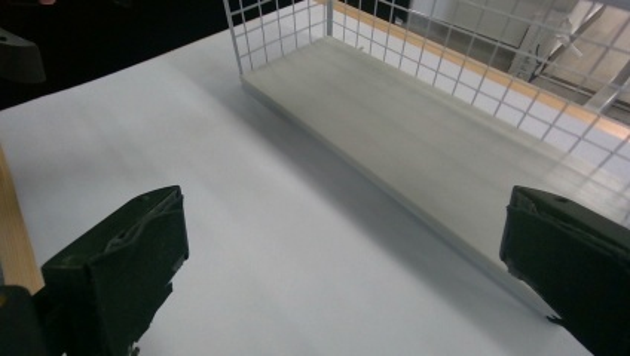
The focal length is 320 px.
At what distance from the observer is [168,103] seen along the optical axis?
0.40 meters

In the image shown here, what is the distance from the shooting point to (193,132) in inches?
14.29

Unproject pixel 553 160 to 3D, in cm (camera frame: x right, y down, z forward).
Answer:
(22.3, -1.6, 29.9)

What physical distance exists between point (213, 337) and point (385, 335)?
121mm

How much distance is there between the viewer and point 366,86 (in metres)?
0.38

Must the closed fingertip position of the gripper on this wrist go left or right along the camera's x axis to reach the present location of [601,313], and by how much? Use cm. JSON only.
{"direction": "right", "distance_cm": 4.7}

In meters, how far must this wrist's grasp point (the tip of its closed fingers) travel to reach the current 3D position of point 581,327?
0.07

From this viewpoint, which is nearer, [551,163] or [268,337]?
[268,337]

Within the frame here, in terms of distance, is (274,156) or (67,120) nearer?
(274,156)

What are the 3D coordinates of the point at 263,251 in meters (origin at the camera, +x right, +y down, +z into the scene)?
(-0.042, 0.061, 0.267)

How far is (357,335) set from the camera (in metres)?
0.22

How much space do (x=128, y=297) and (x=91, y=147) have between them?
1.192 ft

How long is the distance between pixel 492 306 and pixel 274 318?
0.16m

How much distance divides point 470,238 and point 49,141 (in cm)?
44.5

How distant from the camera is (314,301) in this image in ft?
0.79

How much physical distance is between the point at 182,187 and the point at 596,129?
1.432ft

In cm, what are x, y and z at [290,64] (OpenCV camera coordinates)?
(-3.1, -14.7, 41.9)

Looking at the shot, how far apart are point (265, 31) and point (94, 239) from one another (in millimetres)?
497

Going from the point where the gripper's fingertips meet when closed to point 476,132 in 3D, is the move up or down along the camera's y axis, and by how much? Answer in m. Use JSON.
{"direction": "up", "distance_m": 0.052}

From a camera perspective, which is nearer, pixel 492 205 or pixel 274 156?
pixel 492 205

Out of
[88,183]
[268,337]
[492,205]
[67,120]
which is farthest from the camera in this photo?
[67,120]

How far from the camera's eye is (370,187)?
30.5 centimetres

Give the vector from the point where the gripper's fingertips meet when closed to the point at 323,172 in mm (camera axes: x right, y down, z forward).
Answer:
(0, -11, 207)

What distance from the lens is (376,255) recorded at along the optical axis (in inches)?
10.27

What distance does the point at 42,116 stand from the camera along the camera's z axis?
390mm

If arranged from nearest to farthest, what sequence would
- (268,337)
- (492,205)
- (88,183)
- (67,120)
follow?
(268,337), (492,205), (88,183), (67,120)

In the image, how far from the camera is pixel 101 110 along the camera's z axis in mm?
394
